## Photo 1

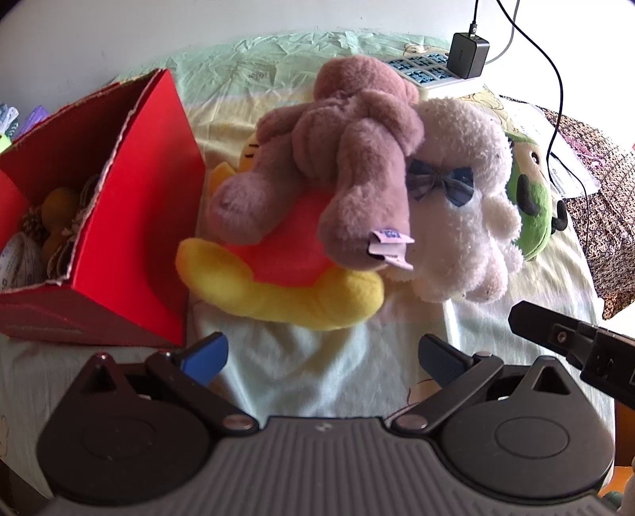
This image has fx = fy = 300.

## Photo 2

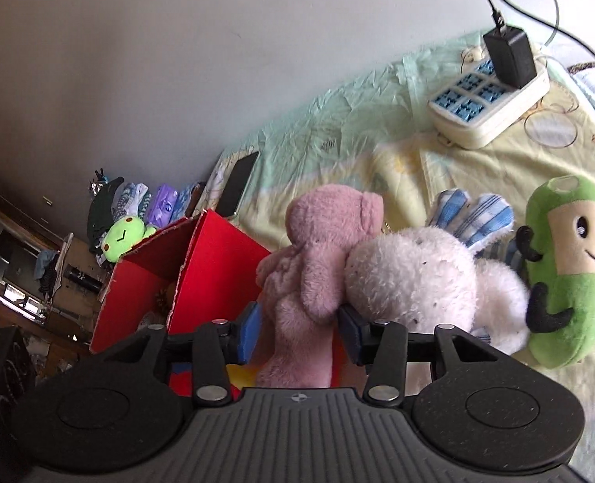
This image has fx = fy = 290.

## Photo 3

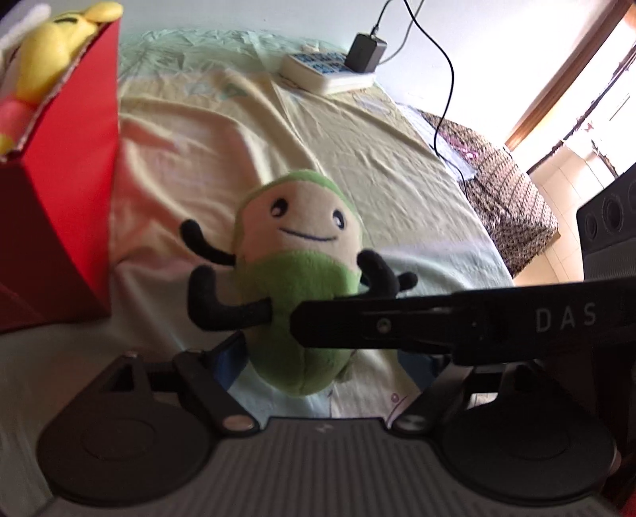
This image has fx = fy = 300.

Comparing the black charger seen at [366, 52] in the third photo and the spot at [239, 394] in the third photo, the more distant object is the black charger seen at [366, 52] in the third photo.
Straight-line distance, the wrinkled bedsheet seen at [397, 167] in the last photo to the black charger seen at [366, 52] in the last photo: 21.0 cm.
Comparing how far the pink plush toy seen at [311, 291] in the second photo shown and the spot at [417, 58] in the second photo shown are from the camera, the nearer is the pink plush toy seen at [311, 291] in the second photo shown.
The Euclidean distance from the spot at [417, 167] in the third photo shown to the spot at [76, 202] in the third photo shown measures 36.2 cm.
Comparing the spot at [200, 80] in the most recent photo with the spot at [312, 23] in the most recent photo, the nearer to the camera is the spot at [200, 80] in the most recent photo.
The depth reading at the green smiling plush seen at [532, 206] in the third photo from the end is 18.4 cm.
